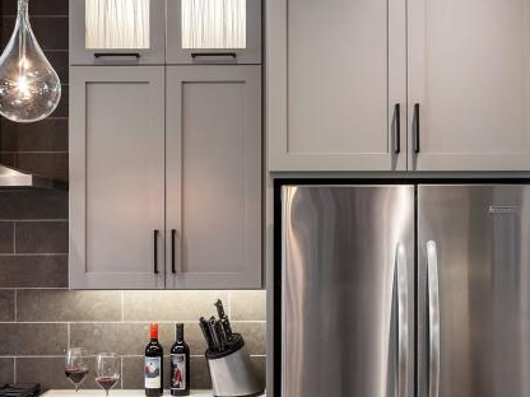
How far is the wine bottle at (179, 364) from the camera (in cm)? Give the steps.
Endpoints: (179, 322), (179, 396)
True size: about 29.1 cm
Size in pixels = 396 - 322 = 74 px
Focal length: about 740 px
Distance from the camera = focal length * true size / size in pixels = 740 * 29.1 / 74 = 291.0 cm
